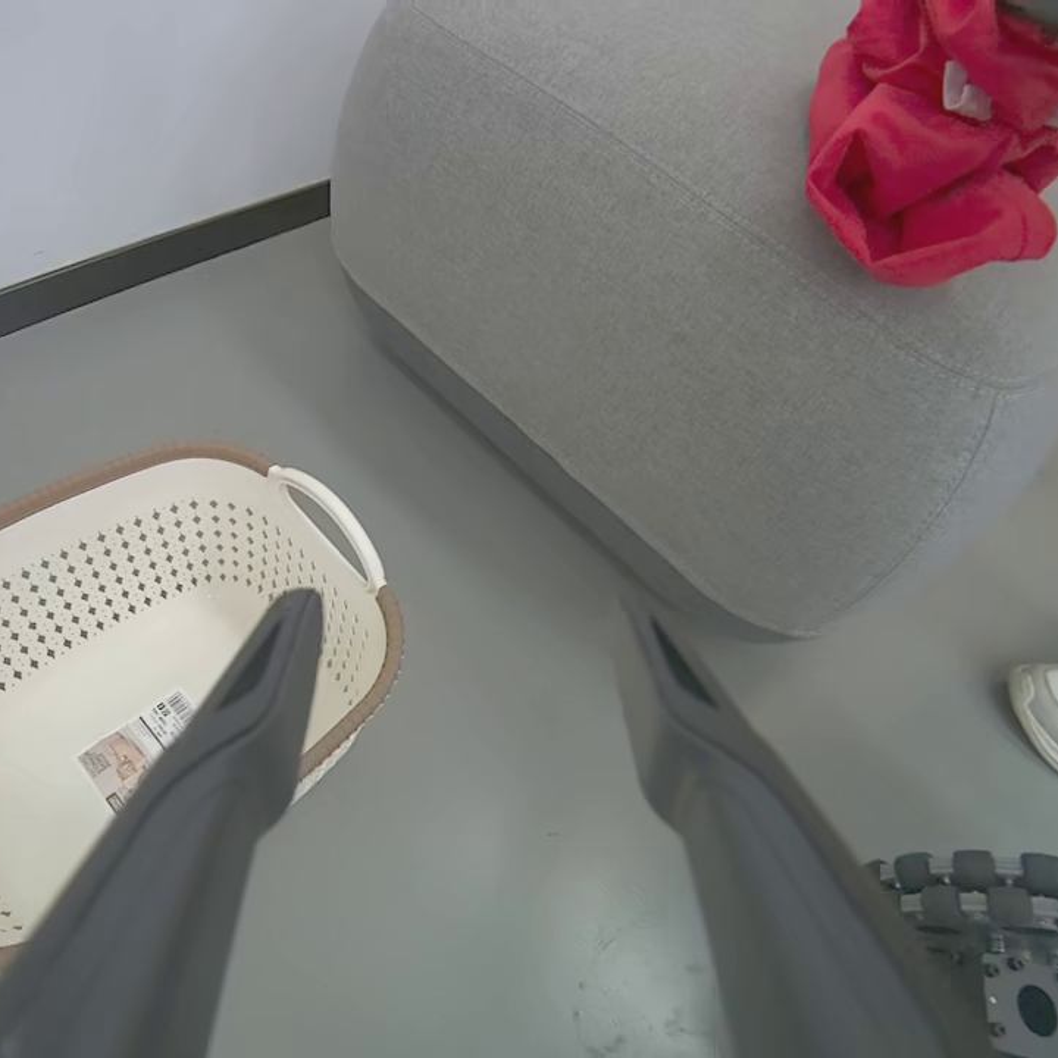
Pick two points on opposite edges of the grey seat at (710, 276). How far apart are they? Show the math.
Physical span ≈ 54.2 cm
Edge pixels: (348, 95), (1050, 446)
Span in the image = √((1050 - 348)² + (446 - 95)²) = 785 px
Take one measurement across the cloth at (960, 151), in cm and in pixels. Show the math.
Physical span ≈ 13.3 cm
Edge pixels: (818, 82), (1040, 190)
Span in the image = √((1040 - 818)² + (190 - 82)²) = 247 px
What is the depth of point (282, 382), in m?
0.73
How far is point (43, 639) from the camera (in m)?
0.50
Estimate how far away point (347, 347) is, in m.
0.78
